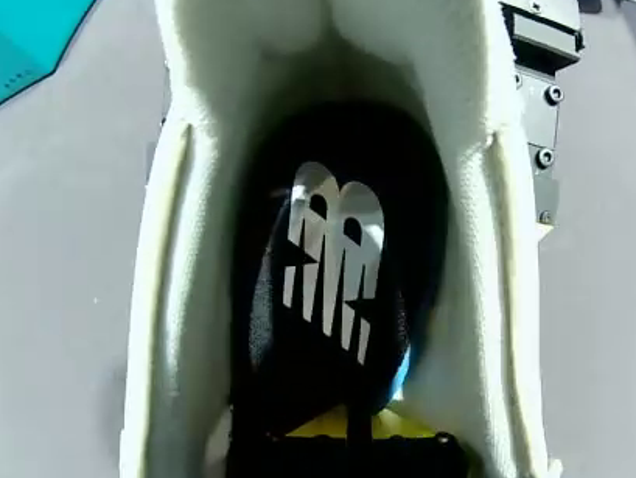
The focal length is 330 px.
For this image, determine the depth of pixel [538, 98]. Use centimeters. 7.2 cm
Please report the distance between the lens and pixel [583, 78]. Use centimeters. 14.1 cm
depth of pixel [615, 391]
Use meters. 0.113 m
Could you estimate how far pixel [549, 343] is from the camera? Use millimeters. 123 mm
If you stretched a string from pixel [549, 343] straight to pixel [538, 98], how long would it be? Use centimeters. 11.5 cm
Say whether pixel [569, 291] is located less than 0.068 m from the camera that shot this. no
